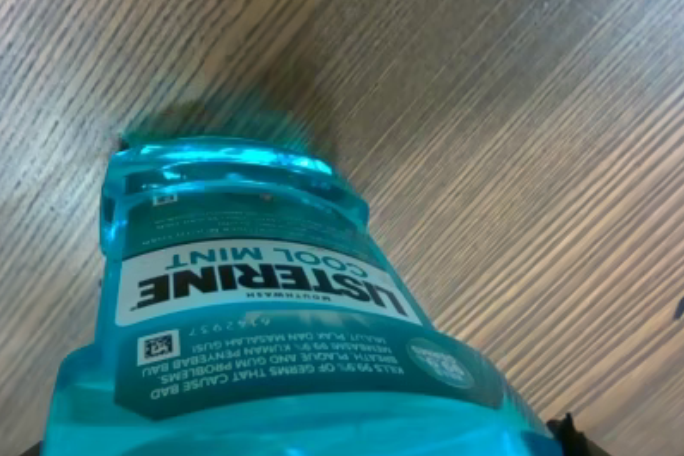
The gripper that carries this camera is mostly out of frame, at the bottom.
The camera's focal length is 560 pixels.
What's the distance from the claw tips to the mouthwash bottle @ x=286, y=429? 3.1 cm
